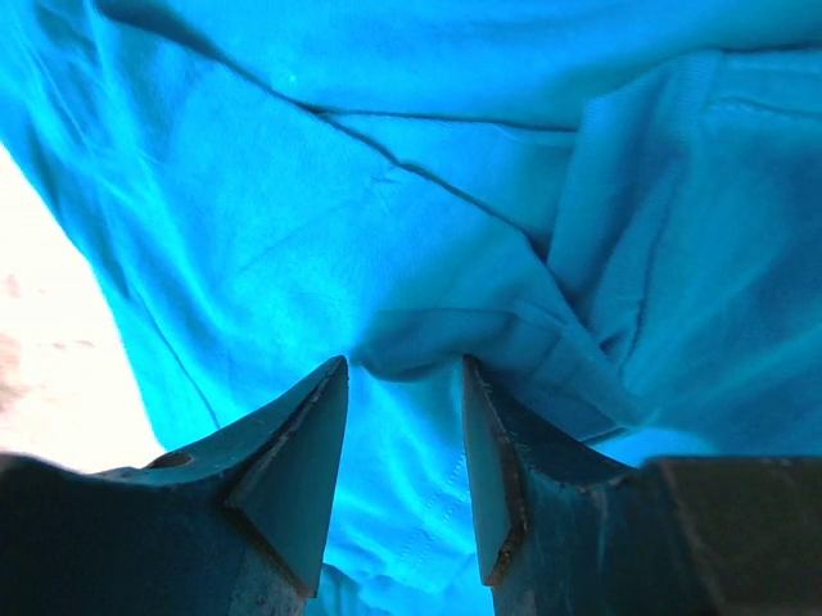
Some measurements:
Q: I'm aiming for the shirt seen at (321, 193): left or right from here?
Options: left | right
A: left
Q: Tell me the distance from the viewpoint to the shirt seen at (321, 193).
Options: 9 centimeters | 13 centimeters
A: 13 centimeters
